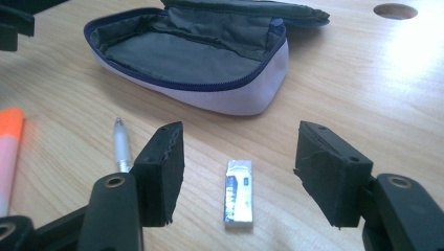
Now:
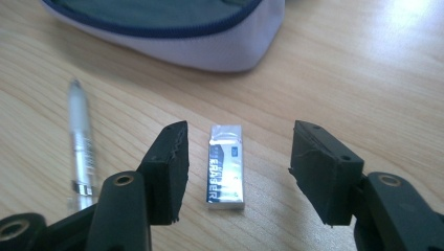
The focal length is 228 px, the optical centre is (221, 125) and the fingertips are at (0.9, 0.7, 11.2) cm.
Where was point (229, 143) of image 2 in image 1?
[242, 174]
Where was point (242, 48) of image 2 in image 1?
[253, 98]
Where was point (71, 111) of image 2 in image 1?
[116, 144]
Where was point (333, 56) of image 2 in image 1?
[329, 103]
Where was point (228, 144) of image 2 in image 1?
[241, 175]
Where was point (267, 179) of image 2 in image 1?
[272, 204]
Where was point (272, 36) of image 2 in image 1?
[278, 86]
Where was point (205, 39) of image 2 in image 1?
[225, 92]
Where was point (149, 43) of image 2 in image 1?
[179, 92]
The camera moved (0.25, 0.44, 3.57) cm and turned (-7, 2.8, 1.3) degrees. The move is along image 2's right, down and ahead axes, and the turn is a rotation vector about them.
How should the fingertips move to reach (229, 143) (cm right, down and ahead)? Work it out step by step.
In image 1: (242, 174)
Lens distortion: small
Without the rotation = (242, 174) rotated by (7, -2.8, -1.3) degrees = (231, 145)
Parallax in x = 231 - 229 = 2 px, too small to triangulate
Depth ≈ 12.0 cm
Right of the camera = (x - centre x) · depth / focal length = (229 - 221) · 12.0 / 228 = 0.4 cm
Down from the camera = (y - centre y) · depth / focal length = (143 - 125) · 12.0 / 228 = 0.9 cm
Offset = (right, down, depth) - fingertips = (0.4, 0.9, 12.0) - (0.9, 0.7, 11.2) = (-0.5, 0.2, 0.8) cm
Is that point where the fingertips would close? maybe
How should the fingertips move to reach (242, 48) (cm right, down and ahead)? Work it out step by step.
In image 1: (253, 98)
Lens distortion: small
Without the rotation = (253, 98) rotated by (7, -2.8, -1.3) degrees = (241, 69)
Parallax in y = 69 - 48 = 21 px
Pixels from centre = 69 - 125 = -56 px
Depth = (focal length · move down - pixels from centre · move ahead) / parallax = (228 · 0.44 - (-56) · 3.57) / 21 = (100.32 - (-199.92)) / 21 = 300.24 / 21 = 14.3 cm
Right of the camera = (x - centre x) · depth / focal length = (242 - 221) · 14.3 / 228 = 1.3 cm
Down from the camera = (y - centre y) · depth / focal length = (48 - 125) · 14.3 / 228 = -4.8 cm
Offset = (right, down, depth) - fingertips = (1.3, -4.8, 14.3) - (0.9, 0.7, 11.2) = (0.4, -5.5, 3.1) cm
Is that point where the fingertips would close? no
